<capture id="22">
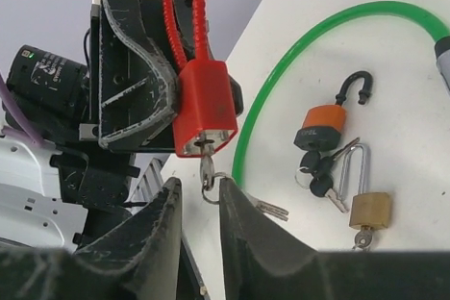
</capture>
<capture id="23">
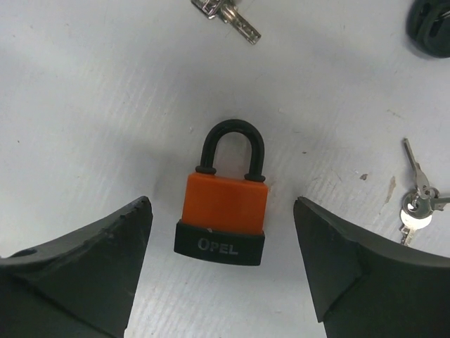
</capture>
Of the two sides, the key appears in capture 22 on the right.
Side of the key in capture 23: right.
